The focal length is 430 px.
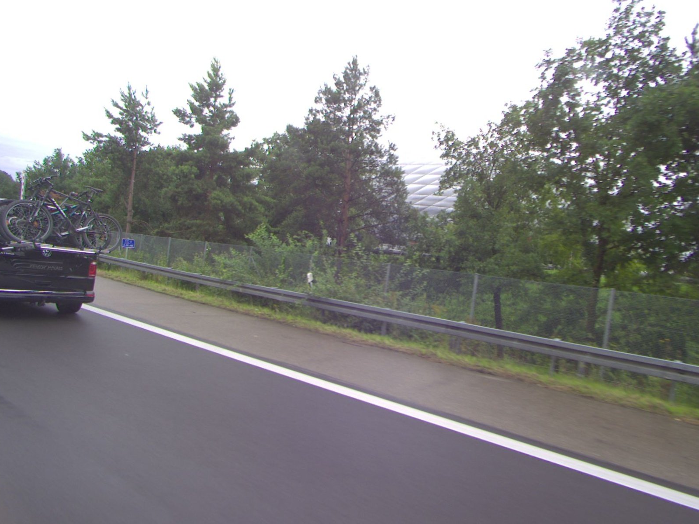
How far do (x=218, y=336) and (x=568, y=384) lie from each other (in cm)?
656

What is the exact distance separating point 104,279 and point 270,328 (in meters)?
3.75

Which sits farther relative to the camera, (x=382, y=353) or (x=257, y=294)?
(x=257, y=294)

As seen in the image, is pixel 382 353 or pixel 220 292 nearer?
pixel 382 353

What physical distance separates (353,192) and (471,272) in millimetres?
7091

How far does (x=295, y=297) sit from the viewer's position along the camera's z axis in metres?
12.2

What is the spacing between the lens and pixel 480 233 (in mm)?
19376

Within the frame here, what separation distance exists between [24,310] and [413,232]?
14.1 meters

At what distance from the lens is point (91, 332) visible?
289 inches

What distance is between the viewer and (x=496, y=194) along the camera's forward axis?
22.0 meters

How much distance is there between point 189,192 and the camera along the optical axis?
23.1 meters

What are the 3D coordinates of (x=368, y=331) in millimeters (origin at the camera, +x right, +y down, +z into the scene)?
(504, 1731, 11106)

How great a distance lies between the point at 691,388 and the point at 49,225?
1091cm

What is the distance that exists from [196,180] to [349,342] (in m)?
16.4

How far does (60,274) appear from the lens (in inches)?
282

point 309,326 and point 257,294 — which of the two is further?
point 257,294

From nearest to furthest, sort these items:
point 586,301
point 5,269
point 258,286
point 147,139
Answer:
point 5,269 → point 258,286 → point 586,301 → point 147,139

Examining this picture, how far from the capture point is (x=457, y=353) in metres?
9.48

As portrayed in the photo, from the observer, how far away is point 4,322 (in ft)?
21.4

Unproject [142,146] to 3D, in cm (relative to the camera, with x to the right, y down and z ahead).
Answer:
(-1367, -734, 2962)

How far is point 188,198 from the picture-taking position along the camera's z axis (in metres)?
23.2

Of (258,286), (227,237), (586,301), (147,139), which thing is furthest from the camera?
(147,139)

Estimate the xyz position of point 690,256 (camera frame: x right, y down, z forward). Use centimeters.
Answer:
(978, -16, 1186)
